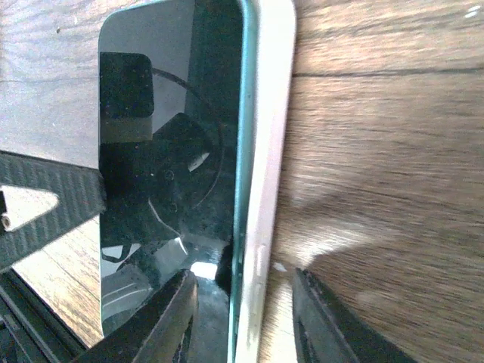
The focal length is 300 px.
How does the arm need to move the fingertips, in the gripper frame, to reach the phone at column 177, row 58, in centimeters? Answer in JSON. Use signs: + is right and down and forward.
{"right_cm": -2.4, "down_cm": -6.7, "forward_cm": 3.7}
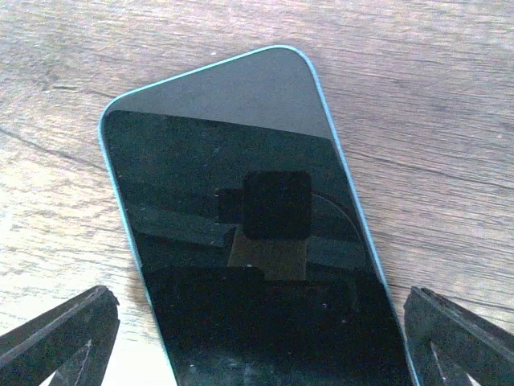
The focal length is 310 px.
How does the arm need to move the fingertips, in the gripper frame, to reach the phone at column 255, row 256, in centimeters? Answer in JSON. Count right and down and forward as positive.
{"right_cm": -0.2, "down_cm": -1.1, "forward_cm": 1.0}
